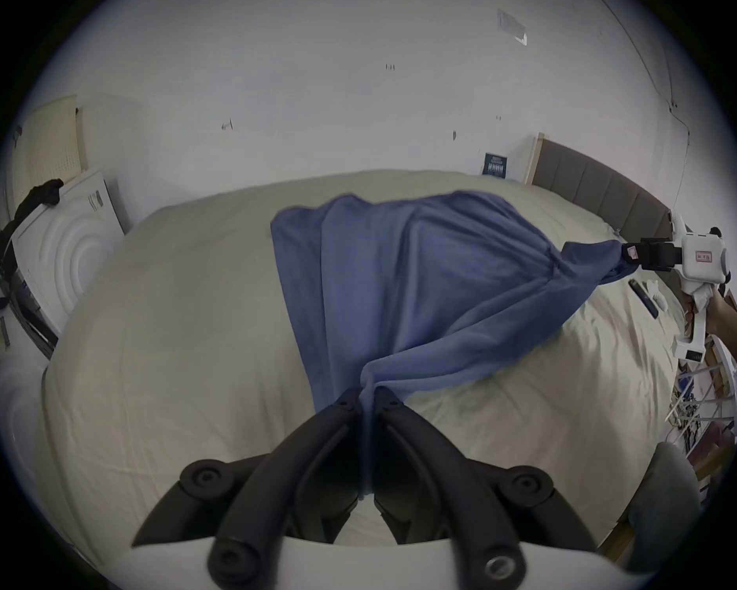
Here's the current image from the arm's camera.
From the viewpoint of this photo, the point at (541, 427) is 0.155 meters away.
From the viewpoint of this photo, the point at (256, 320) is 0.247 meters away.
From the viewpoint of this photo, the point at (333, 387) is 0.185 meters away.
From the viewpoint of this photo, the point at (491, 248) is 0.346 meters away.
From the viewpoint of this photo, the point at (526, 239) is 0.374 meters away.
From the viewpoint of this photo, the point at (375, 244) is 0.324 meters away.
